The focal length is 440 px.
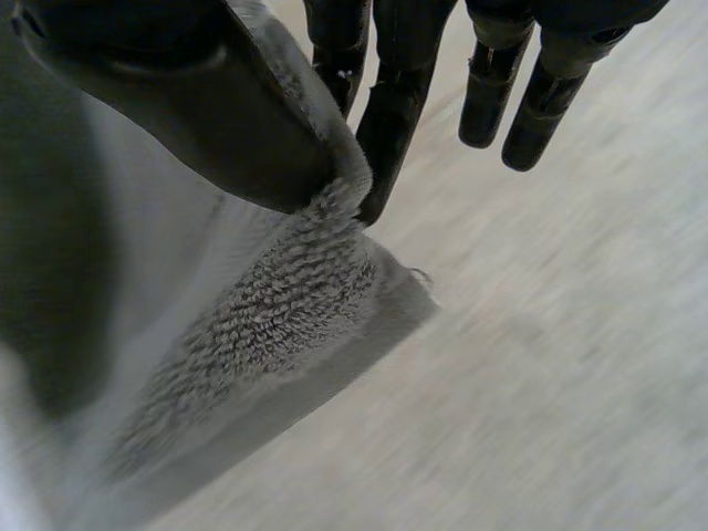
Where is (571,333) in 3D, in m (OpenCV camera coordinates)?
(0.258, 0.084, 0.506)

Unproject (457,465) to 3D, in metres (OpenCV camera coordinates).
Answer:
(0.116, 0.220, 0.469)

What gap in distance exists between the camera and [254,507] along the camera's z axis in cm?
47.6

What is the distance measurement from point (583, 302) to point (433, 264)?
0.599 feet

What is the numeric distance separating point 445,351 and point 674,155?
39.5cm

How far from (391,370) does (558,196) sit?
0.31 meters

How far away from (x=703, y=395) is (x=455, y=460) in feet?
0.91

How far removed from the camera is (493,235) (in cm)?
56.0

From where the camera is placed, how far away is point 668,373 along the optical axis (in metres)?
0.48

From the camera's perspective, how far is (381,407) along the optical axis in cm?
50.0

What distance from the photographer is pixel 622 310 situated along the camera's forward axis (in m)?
0.51

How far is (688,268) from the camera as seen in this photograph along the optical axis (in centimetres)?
51.2

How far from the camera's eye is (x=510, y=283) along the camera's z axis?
0.54 m

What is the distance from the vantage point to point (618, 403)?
47.3 cm

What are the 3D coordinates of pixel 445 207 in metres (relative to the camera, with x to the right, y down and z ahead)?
(0.127, -0.073, 0.582)

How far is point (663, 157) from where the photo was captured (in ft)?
1.84

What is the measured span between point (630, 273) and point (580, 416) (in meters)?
0.18

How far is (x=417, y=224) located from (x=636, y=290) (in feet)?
0.89
